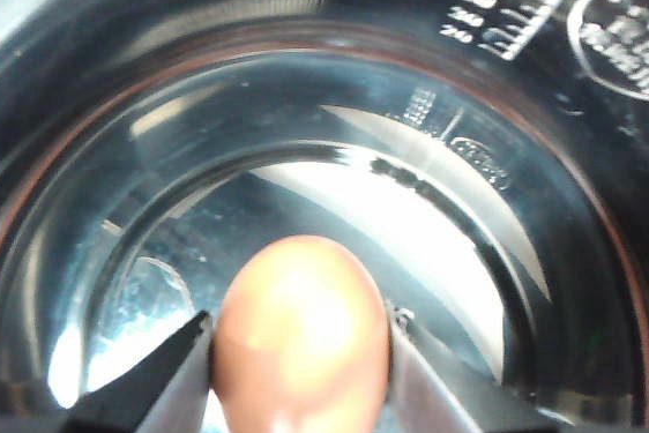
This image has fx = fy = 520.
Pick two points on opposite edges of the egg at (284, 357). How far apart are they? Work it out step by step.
True span ≈ 4.0 cm
Opposite edges: (212, 373), (388, 335)
Span in pixels = √((388 − 212)² + (373 − 335)²) = 180 px
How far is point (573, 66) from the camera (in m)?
0.10
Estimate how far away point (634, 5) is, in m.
0.08
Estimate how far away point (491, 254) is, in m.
0.17
